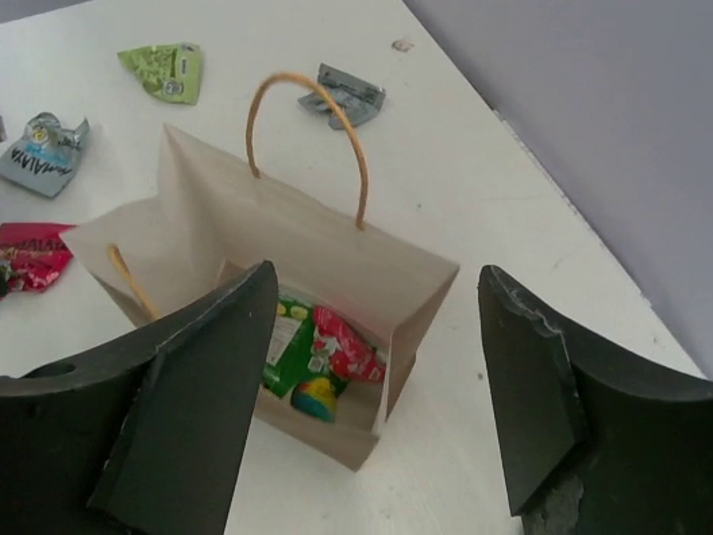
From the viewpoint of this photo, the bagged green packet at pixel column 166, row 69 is 675mm away.
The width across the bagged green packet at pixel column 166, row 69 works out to 81mm.
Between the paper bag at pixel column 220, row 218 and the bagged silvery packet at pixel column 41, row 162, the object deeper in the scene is the bagged silvery packet.
